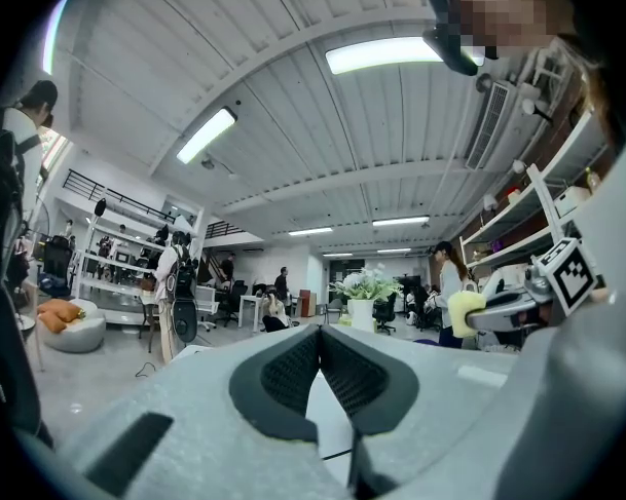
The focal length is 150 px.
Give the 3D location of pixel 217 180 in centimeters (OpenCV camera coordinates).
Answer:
(-190.8, -138.1, 265.5)

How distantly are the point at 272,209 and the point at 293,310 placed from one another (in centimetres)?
355.5

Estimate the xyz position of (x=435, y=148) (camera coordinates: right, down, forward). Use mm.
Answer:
(1724, -1446, 1586)

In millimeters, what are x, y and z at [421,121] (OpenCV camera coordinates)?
(1299, -1550, 1279)

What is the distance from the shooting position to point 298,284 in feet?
16.146

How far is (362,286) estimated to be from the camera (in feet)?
1.663

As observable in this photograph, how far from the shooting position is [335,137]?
1743 millimetres

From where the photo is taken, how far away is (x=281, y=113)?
1.436m

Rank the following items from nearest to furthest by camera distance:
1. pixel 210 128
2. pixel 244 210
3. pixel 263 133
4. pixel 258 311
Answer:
pixel 210 128, pixel 263 133, pixel 258 311, pixel 244 210

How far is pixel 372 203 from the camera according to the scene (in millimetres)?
3201

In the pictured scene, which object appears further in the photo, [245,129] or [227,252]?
[227,252]

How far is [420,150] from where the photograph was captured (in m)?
1.694

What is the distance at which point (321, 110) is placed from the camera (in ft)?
4.550

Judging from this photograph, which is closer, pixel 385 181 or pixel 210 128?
pixel 210 128

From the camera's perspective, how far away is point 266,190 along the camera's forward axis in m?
3.016

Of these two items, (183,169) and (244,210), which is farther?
(244,210)

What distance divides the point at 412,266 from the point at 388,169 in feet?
11.918

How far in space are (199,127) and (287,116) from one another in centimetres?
103.8

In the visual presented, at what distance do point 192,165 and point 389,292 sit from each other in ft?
11.185

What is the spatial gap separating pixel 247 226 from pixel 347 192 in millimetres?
3125

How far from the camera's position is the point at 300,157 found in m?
2.141

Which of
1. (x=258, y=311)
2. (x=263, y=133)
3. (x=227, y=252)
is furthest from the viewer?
(x=227, y=252)

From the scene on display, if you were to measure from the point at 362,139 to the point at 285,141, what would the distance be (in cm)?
104.1
